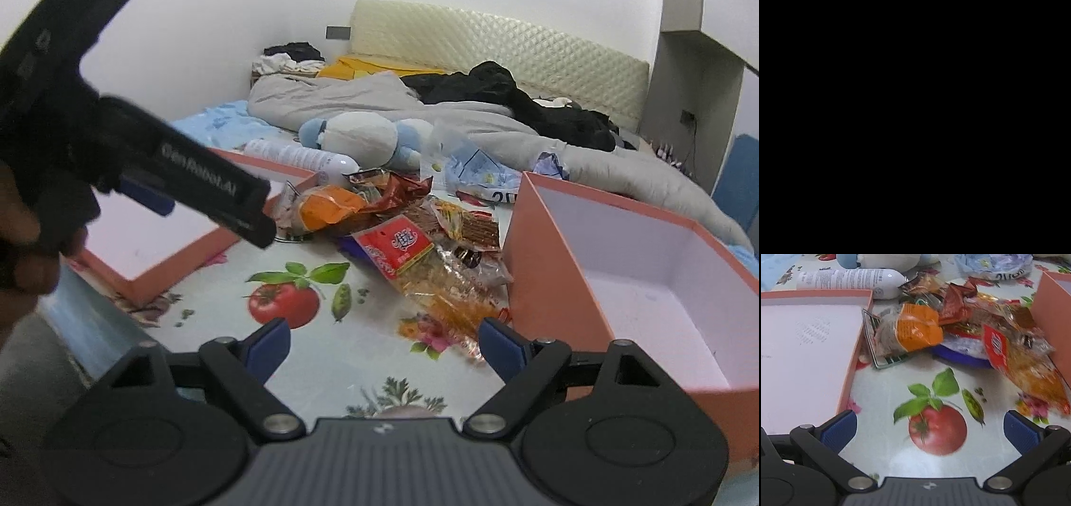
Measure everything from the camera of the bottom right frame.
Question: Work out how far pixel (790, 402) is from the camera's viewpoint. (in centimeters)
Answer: 28 centimeters

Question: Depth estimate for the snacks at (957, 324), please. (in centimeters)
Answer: 36 centimeters

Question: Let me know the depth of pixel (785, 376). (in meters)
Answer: 0.31 meters

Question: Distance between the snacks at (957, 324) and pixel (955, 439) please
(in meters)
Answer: 0.18 meters

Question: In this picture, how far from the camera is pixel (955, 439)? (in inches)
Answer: 11 inches

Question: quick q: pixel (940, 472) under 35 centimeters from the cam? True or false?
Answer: True

